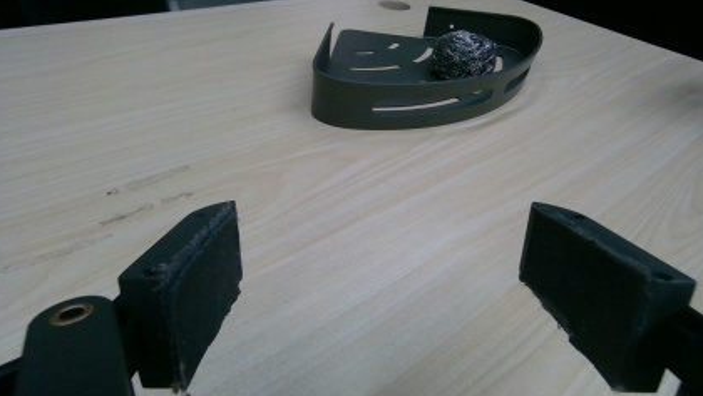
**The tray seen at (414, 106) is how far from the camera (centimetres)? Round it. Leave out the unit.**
30

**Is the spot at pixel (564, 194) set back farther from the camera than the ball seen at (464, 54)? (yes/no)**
No

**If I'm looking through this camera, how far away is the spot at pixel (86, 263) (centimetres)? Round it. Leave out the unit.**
19

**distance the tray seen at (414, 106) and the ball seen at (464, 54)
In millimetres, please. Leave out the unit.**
94

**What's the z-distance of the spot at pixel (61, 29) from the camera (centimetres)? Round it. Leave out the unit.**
39

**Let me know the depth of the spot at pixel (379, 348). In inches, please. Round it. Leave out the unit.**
7

